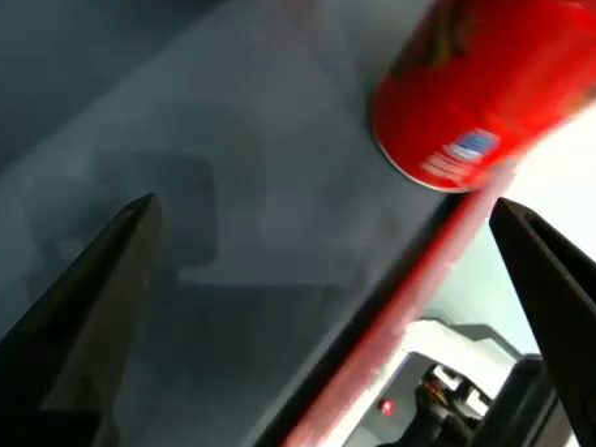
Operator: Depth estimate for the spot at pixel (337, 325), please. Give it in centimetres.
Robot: Estimated at 16.4 cm.
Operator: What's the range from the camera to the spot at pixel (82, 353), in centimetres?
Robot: Approximately 7.7 cm.
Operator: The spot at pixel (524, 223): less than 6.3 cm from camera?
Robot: nope
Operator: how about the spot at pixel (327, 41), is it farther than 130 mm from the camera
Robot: yep
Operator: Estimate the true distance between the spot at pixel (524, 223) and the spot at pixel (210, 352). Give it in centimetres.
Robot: They're about 11.1 cm apart.
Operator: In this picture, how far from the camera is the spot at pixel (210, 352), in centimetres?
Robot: 15.5 cm or so.
